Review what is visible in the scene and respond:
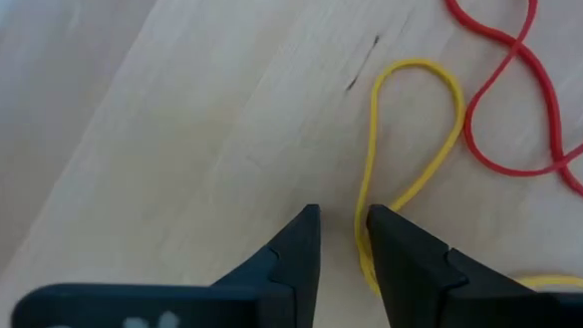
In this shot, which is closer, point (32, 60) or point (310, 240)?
point (310, 240)

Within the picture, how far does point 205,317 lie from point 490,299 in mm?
38

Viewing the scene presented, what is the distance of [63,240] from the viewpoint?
0.120 meters

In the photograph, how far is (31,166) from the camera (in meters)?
0.121

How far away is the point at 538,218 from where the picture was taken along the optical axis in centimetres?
9.7

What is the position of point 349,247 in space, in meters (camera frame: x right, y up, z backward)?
(0.019, -0.027, -0.106)

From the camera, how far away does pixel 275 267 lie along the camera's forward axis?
6.4cm

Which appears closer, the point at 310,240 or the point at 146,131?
the point at 310,240

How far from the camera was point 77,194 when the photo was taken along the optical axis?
0.119 metres

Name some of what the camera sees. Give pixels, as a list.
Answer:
- yellow rubber band (460, 101)

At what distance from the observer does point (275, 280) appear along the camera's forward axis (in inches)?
2.36

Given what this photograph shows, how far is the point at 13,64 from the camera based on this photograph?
120 mm

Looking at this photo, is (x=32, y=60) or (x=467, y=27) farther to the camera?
(x=32, y=60)

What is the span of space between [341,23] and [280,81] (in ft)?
0.089

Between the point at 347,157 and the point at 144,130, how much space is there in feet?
0.230

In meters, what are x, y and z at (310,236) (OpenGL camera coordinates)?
(0.005, -0.018, -0.080)

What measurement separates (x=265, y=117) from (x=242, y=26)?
0.031 metres

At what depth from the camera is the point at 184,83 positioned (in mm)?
112
